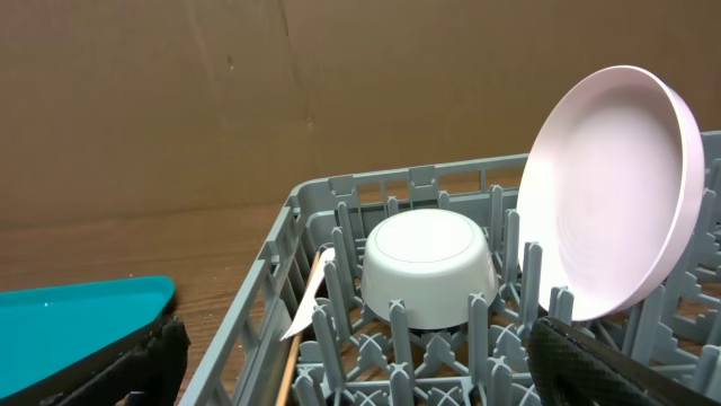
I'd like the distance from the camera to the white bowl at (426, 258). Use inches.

It's roughly 10.8 in from the lens.

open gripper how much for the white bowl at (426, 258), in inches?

The white bowl at (426, 258): about 4.0 in.

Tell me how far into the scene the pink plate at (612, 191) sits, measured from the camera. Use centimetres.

I'd say 26.2 cm.

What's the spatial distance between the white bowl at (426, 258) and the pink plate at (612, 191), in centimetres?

Close to 14.2 cm.

